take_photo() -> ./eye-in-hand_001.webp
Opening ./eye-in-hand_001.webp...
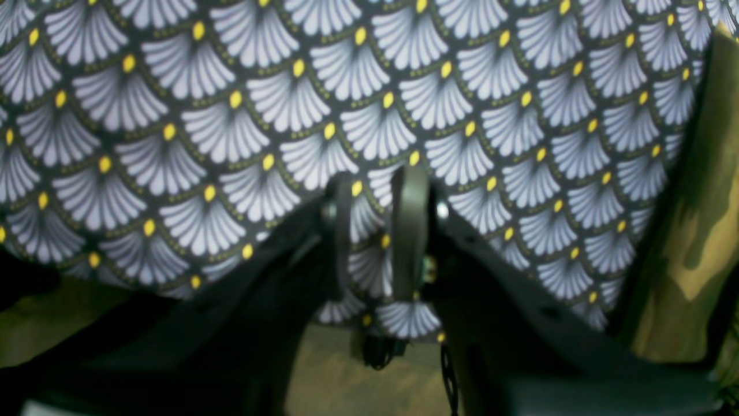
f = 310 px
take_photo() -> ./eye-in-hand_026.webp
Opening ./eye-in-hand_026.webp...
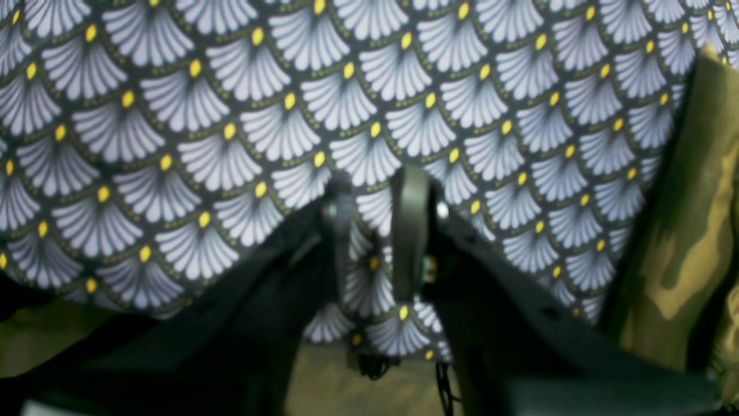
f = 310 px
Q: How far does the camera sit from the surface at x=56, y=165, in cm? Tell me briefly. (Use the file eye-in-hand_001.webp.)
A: Around 12.3 cm.
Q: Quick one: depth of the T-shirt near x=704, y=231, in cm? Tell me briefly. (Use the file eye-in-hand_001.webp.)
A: 14.0 cm, roughly.
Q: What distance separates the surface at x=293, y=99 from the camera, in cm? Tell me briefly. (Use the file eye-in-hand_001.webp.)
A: Roughly 13.2 cm.
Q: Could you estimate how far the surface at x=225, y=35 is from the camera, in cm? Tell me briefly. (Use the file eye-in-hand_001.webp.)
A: 12.4 cm from the camera.
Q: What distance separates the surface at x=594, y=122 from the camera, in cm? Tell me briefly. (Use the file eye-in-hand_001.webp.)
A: Somewhere near 14.9 cm.
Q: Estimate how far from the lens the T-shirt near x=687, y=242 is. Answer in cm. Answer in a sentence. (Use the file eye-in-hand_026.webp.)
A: That's 14.6 cm.
